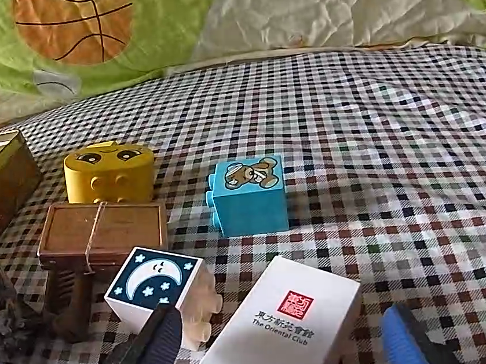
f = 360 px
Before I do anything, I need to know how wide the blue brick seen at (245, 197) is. 0.042 metres
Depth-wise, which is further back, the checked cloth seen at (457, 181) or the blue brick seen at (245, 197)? The checked cloth
